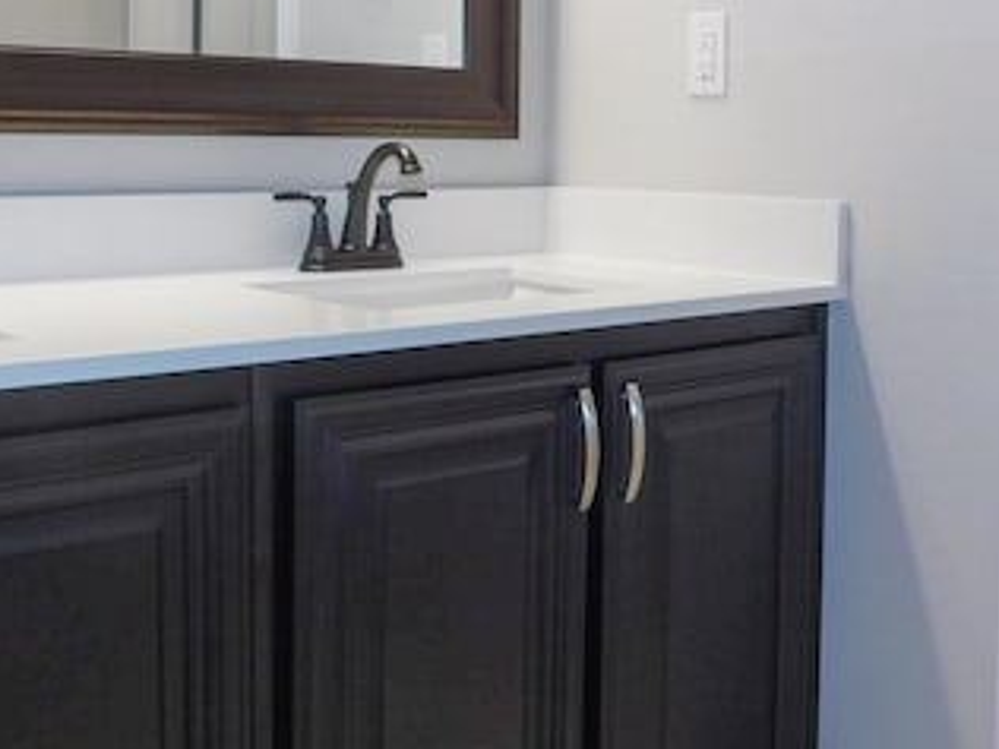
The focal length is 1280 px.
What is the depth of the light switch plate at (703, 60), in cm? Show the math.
Endpoints: (706, 10), (706, 98)
Physical span ≈ 12.6 cm
Span in pixels = 98 - 10 = 88 px
Depth = focal length · physical span / span in pixels = 1280 · 12.6 / 88 = 183.3 cm
